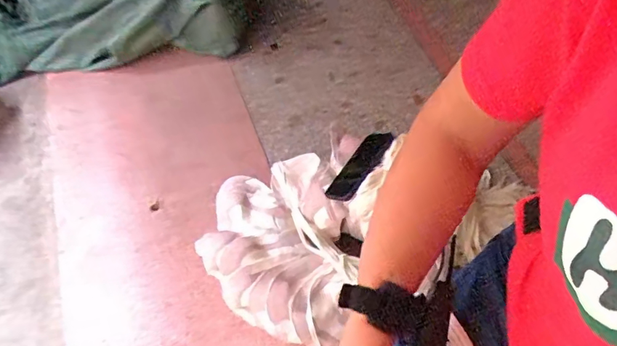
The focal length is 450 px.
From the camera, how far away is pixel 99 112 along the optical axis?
4.820ft

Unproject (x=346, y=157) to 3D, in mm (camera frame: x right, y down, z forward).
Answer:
(84, -31, 938)

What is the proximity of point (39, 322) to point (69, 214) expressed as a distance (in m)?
0.274

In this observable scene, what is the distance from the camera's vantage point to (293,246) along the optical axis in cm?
85.5

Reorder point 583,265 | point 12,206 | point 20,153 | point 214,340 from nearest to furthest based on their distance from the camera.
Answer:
1. point 583,265
2. point 214,340
3. point 12,206
4. point 20,153

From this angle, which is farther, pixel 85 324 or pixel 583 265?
pixel 85 324

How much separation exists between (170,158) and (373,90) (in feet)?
2.058

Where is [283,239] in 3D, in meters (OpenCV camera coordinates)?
(-0.042, 0.130, 0.863)

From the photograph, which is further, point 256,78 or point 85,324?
point 256,78

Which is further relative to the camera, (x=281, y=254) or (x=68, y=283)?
(x=68, y=283)

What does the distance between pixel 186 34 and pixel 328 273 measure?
3.239ft

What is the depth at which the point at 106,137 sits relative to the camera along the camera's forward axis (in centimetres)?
142.5

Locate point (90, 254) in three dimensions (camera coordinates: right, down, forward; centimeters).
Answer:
(-50.0, 19.7, 113.1)

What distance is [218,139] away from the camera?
55.79 inches

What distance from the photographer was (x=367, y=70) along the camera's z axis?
134.8cm

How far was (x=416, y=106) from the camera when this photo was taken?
1.237 m

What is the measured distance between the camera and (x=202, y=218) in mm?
1157

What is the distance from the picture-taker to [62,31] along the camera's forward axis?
162.7 cm

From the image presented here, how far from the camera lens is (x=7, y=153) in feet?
4.584

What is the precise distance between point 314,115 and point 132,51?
0.624m

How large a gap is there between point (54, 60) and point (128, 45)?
34.1cm

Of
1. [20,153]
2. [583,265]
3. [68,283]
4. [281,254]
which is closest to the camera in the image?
[583,265]

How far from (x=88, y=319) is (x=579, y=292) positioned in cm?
103.1
